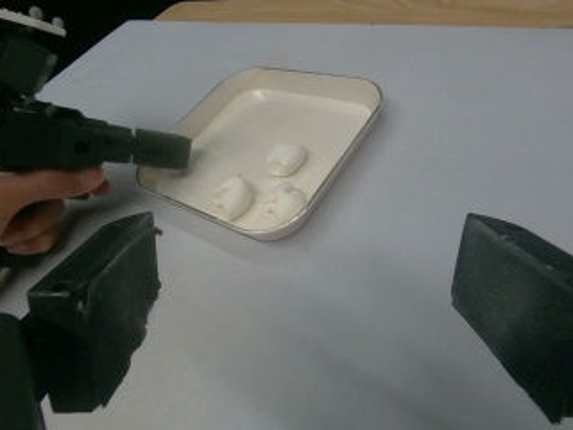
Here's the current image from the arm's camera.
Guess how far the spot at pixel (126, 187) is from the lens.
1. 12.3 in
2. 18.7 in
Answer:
1
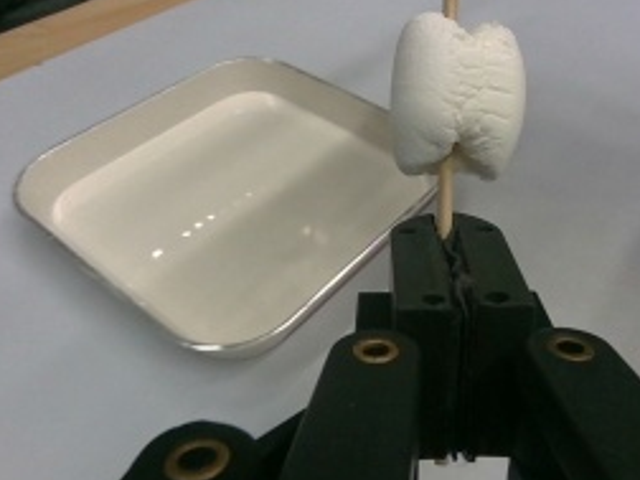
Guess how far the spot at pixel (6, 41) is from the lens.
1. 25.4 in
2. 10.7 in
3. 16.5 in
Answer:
3
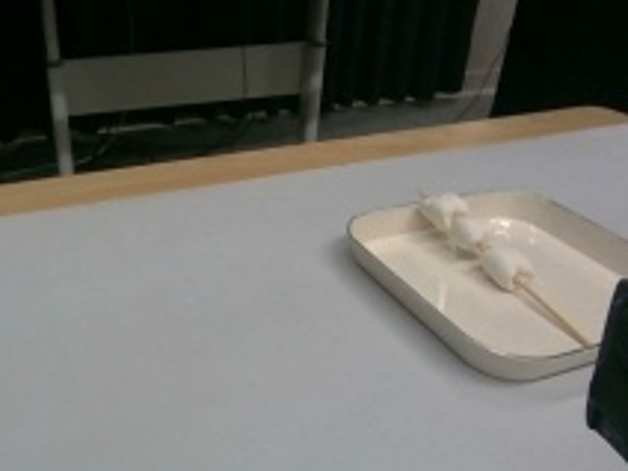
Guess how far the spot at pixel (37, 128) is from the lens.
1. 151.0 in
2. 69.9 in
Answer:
2
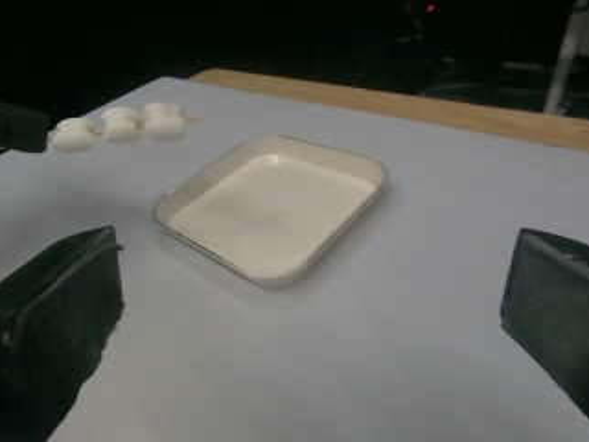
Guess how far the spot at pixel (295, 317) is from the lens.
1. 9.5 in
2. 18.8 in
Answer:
1
